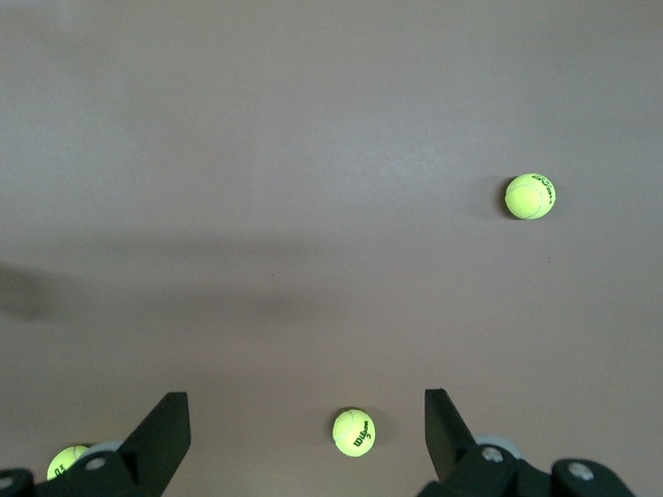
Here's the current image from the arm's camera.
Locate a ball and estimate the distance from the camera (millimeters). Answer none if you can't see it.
(x=353, y=432), 608 millimetres
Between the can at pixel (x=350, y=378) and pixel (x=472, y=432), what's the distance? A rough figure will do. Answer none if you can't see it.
none
